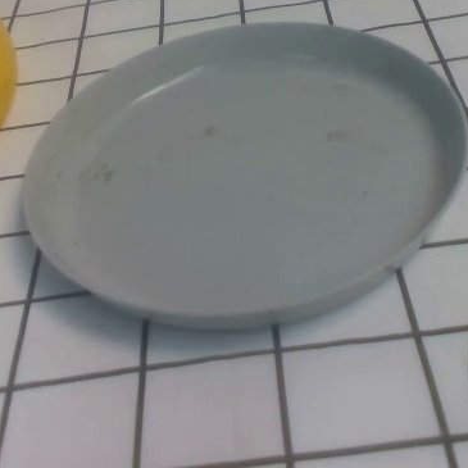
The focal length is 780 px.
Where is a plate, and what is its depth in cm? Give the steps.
Pixel: (249, 173)
Edges: (24, 211), (465, 141)
Apparent size = √((465 - 24)² + (211 - 141)²) = 447 px
Real size ≈ 19.0 cm
Distance from the camera = focal length × real size / apparent size = 780 × 19.0 / 447 = 33.2 cm
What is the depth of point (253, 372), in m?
0.276
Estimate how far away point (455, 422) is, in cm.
5.0
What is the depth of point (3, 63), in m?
0.420
